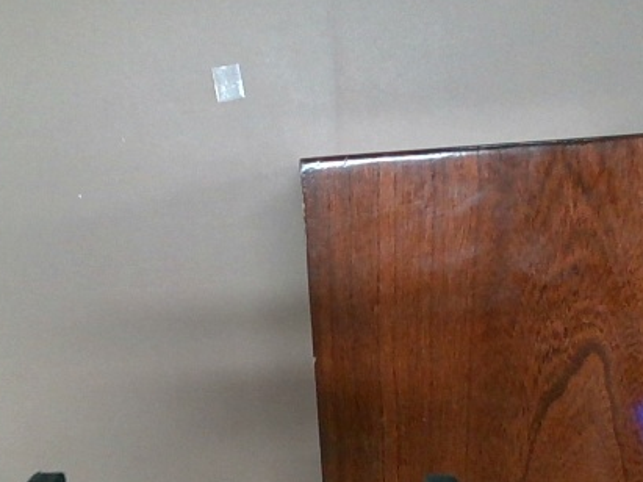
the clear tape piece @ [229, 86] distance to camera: 52.8 cm.
